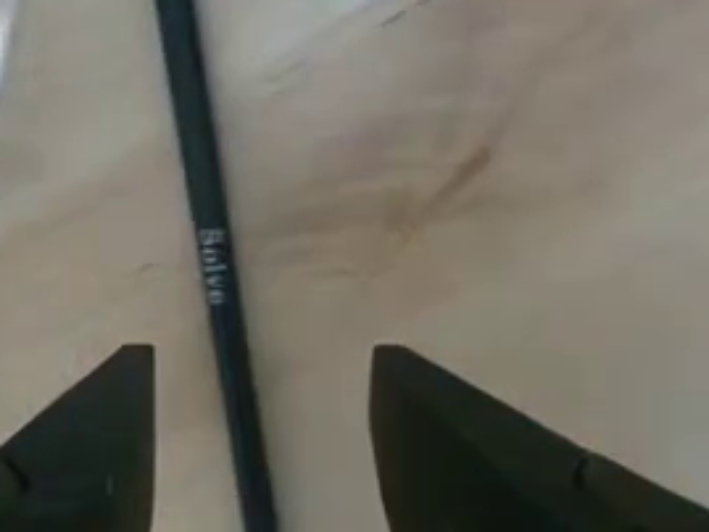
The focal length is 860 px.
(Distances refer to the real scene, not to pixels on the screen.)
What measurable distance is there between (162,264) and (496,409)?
2.32 inches

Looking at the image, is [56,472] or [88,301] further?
[88,301]

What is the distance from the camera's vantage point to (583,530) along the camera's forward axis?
0.067 m

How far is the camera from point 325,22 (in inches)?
4.89

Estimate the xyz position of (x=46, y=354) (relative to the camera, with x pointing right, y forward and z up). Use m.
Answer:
(-0.049, 0.129, -0.014)

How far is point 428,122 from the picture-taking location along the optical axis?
0.126 meters

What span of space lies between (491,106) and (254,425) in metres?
0.058

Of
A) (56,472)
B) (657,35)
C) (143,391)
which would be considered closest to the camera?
(56,472)

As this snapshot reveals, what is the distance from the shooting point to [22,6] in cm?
12.4

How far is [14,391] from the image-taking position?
130 millimetres

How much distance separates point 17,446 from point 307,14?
0.078 meters

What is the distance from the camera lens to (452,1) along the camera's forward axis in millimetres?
124

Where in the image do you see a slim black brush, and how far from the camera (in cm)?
(198,209), 12.6 cm

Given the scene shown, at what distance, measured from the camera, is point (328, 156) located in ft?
0.414

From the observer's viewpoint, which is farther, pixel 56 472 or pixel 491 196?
pixel 491 196

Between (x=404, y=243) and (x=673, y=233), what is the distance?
0.036 meters

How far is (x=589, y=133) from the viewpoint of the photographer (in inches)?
4.96

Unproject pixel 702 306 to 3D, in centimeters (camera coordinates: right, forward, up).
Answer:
(4.7, 12.8, -0.5)
